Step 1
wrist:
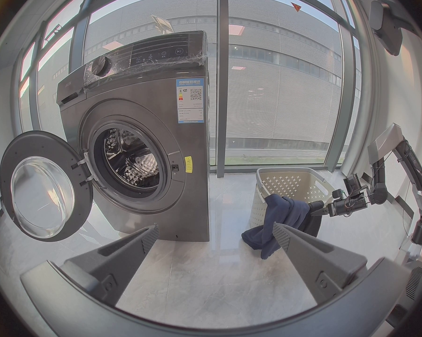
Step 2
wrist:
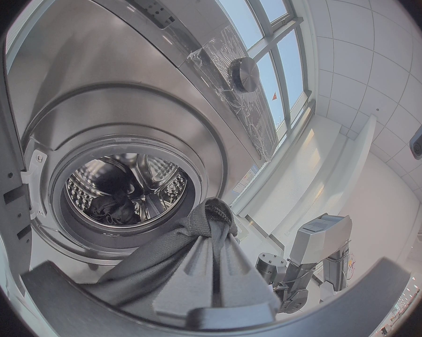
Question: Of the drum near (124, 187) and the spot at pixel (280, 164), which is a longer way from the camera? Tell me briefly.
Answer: The spot at pixel (280, 164), I'd say.

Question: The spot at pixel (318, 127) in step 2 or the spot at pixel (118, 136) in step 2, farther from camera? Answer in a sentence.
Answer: The spot at pixel (318, 127) in step 2 is deeper.

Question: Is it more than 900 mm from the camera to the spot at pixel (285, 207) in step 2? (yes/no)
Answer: yes

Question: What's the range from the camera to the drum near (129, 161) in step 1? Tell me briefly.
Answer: Approximately 687 mm.

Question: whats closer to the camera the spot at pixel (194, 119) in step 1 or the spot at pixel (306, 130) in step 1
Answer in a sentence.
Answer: It looks like the spot at pixel (194, 119) in step 1 is nearer.

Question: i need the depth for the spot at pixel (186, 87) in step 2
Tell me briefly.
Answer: Maybe 140 mm.

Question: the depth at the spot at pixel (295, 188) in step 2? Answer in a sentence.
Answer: Its depth is about 2003 mm.

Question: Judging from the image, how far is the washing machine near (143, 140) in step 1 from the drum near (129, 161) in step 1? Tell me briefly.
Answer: Somewhere around 487 mm.

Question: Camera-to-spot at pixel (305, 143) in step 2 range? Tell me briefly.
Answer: Around 2071 mm.

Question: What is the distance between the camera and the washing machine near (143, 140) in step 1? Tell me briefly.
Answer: Maybe 323 mm.

